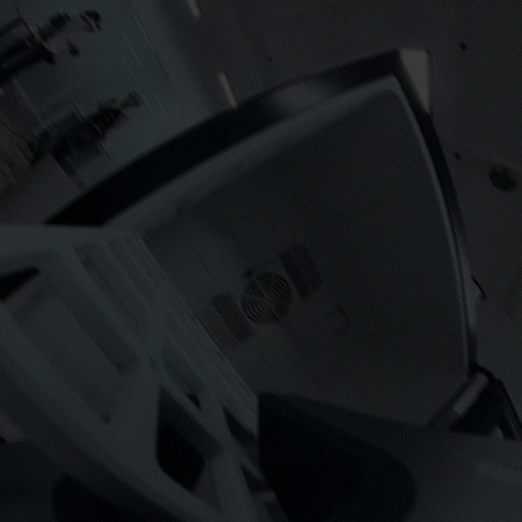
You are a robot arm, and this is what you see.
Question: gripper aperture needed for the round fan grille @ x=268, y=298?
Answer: 8.3 centimeters, roughly.

